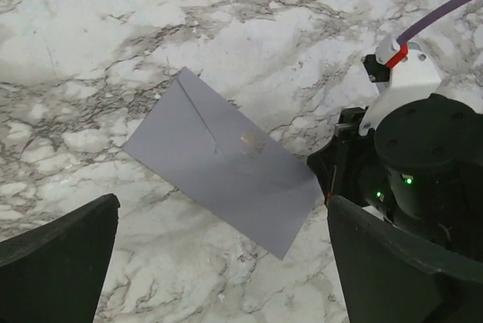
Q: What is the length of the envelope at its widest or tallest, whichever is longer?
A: Approx. 219 millimetres.
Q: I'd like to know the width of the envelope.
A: Approx. 110 millimetres.
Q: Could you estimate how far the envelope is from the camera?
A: Approx. 386 millimetres.
